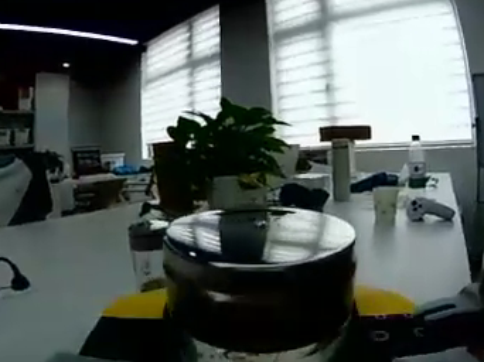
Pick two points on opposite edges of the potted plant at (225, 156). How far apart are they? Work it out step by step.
True size: about 32.1 cm
Opposite edges: (183, 173), (278, 137)
Size in the image = sqrt((278 - 183)^2 + (173 - 137)^2) = 102 px
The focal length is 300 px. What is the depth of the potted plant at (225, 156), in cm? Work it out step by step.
Distance = focal length * true size / size in the image = 300 * 32.1 / 102 = 94.4 cm
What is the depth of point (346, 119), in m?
2.33
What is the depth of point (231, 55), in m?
2.93
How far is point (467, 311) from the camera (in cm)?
13.6
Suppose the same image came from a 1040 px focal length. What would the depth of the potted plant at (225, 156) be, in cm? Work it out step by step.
Distance = focal length * true size / size in the image = 1040 * 32.1 / 102 = 327.3 cm
